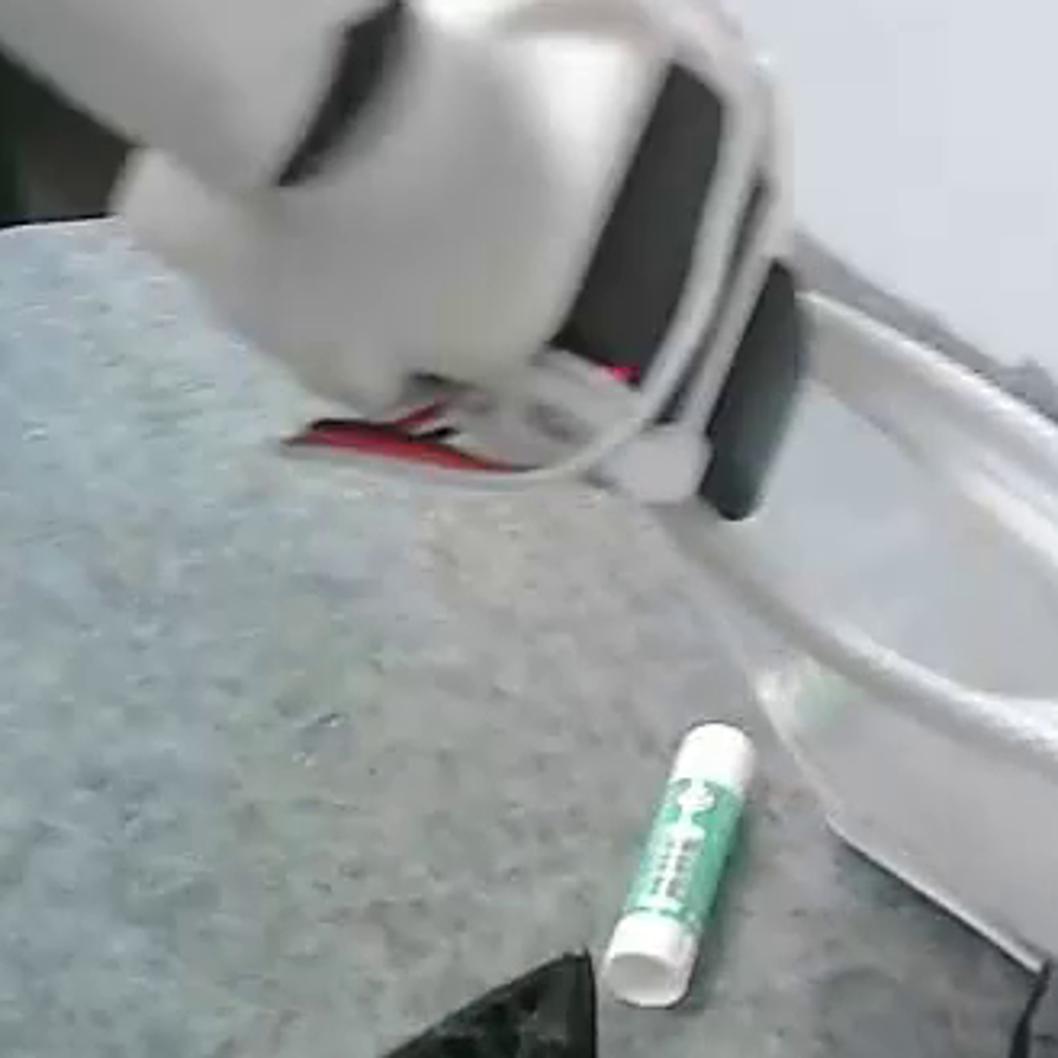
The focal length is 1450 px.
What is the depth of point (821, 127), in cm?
72.9
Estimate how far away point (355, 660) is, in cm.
42.3
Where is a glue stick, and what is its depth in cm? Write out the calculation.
Position in the image: (683, 857)
Opposite edges: (641, 851), (722, 880)
Apparent size = sqrt((722 - 641)^2 + (880 - 851)^2) = 86 px
Physical size ≈ 2.2 cm
Depth = focal length * physical size / apparent size = 1450 * 2.2 / 86 = 37.1 cm
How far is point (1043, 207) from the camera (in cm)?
65.0
